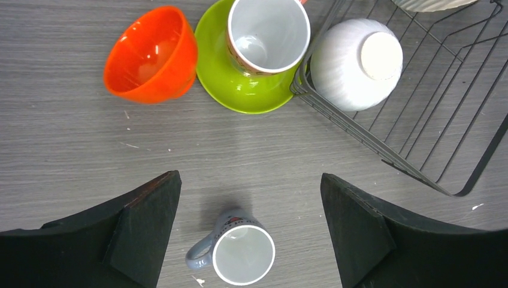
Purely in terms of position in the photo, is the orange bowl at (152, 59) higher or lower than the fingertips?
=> In the photo, the orange bowl at (152, 59) appears higher than the fingertips.
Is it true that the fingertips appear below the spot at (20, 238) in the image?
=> No.
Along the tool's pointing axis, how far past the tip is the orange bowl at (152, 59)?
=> In the gripper's forward direction, the gap from the tips to the orange bowl measures 18.8 cm.
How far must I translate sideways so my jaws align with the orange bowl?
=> Centering the tool tip on the orange bowl calls for a sideways translation of 11.5 cm left.
